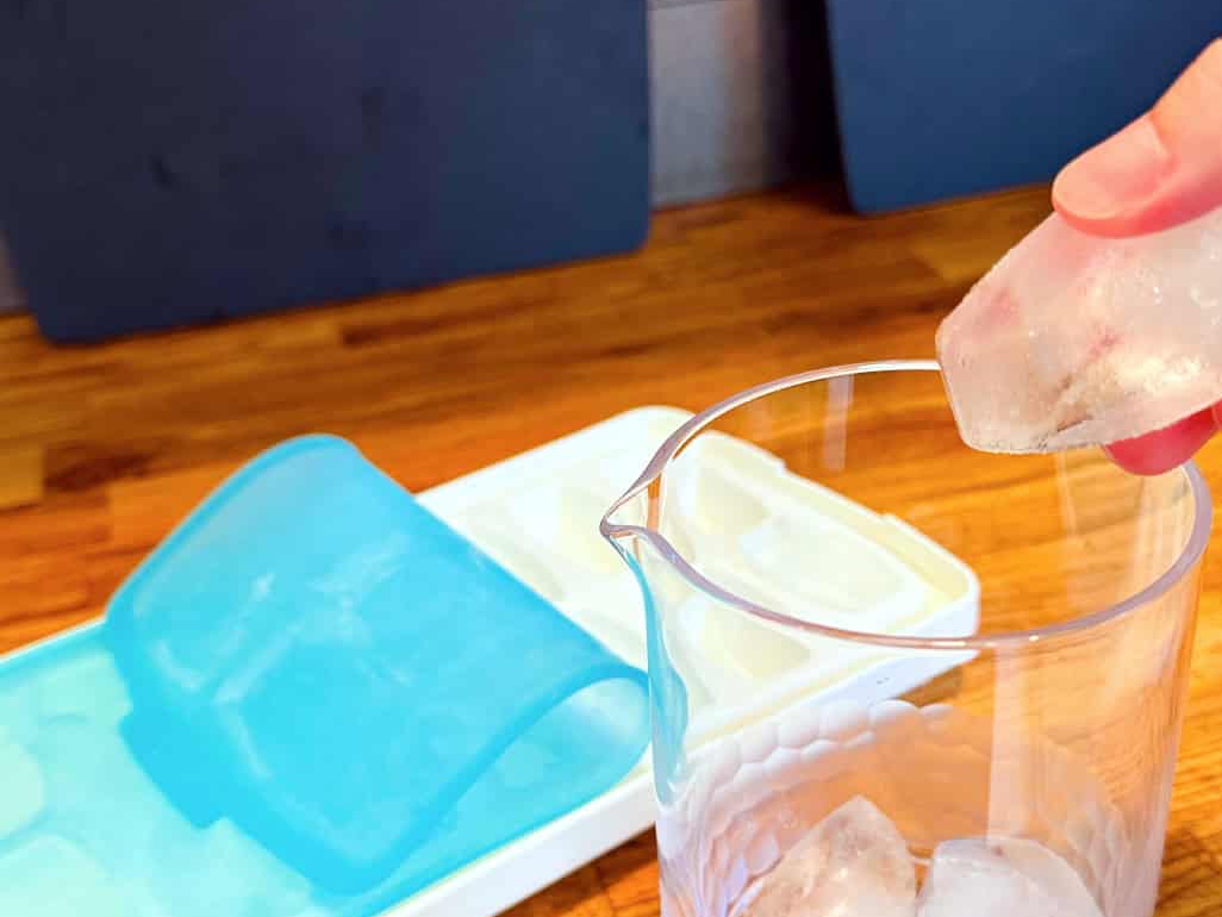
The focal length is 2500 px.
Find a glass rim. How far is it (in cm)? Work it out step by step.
Location: (897, 638)
Edges: (628, 490), (1189, 574)
Apparent size = √((1189 - 628)² + (574 - 490)²) = 567 px
Real size ≈ 8.4 cm
Distance = focal length × real size / apparent size = 2500 × 8.4 / 567 = 37.0 cm
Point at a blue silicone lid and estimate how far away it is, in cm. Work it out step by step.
Location: (349, 669)
Edges: (111, 600), (635, 754)
Apparent size = √((635 - 111)² + (754 - 600)²) = 546 px
Real size ≈ 10.8 cm
Distance = focal length × real size / apparent size = 2500 × 10.8 / 546 = 49.5 cm
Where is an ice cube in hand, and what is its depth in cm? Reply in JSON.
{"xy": [1114, 328], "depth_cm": 36.2}
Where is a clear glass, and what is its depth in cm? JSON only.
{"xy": [906, 793], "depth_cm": 44.8}
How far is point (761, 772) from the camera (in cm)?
44.0
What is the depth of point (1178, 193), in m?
0.35
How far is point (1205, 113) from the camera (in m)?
0.35
